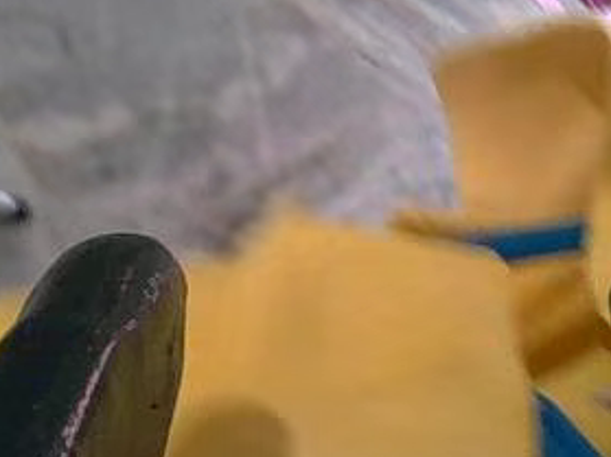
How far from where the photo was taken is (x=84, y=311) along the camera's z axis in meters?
0.080

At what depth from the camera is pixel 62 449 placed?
0.064 meters

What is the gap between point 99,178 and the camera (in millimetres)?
1080

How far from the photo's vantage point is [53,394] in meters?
0.068

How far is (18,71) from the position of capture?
1.117 m

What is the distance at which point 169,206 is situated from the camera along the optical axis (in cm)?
111.3

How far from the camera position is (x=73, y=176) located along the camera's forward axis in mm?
1061

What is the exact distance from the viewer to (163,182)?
112.9 centimetres
